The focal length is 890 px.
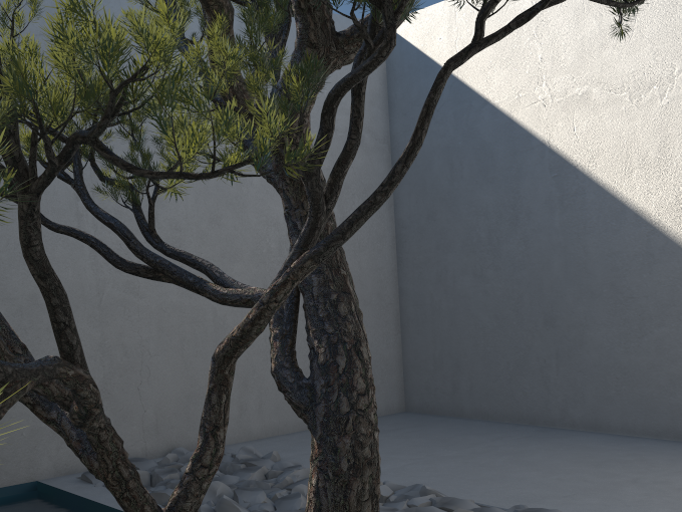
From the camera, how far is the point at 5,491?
4.37 metres

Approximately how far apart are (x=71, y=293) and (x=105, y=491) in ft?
3.59

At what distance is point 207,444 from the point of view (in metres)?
1.68

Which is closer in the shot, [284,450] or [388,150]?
[284,450]

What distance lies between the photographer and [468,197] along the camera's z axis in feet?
19.1

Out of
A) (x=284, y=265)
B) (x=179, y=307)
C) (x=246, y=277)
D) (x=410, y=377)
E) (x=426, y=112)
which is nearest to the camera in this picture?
(x=426, y=112)

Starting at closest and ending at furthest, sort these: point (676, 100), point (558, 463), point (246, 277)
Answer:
1. point (558, 463)
2. point (676, 100)
3. point (246, 277)

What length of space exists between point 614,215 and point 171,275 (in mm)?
3429

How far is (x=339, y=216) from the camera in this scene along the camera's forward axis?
5.97 metres

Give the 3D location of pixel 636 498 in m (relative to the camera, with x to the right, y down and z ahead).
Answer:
(1.19, 0.98, 3.64)

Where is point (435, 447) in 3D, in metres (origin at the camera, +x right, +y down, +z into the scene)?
(0.52, 1.05, 4.91)

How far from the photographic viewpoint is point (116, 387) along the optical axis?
189 inches

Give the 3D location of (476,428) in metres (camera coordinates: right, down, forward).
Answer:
(0.83, 1.05, 5.46)

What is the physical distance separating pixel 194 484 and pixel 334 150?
446 centimetres

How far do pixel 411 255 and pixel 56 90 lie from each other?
17.1 feet

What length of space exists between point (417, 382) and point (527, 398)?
917 millimetres

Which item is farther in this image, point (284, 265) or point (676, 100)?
point (676, 100)

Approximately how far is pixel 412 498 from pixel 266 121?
117 inches

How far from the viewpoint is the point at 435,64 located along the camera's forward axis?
19.7 feet

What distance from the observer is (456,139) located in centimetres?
587

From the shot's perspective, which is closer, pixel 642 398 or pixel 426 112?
pixel 426 112

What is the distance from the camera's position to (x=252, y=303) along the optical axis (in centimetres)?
217

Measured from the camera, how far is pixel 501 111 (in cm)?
560
